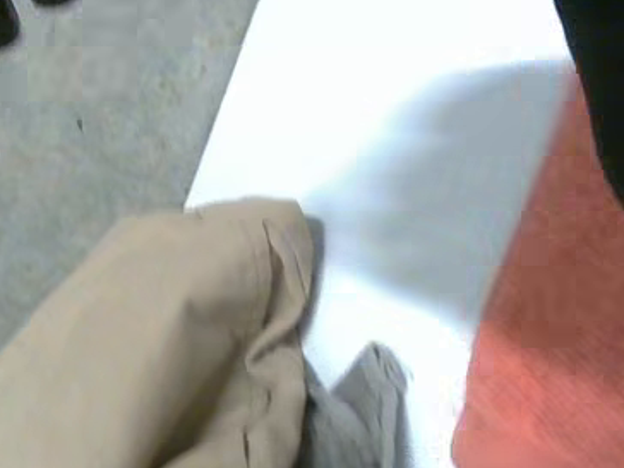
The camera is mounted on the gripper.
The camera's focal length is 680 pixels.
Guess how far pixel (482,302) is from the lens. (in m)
0.202 m
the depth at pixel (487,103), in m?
0.229 m
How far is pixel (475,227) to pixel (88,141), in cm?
37.7 cm
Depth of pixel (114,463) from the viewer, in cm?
22.0 cm
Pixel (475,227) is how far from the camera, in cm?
21.5 cm
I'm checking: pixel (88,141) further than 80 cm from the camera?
nope
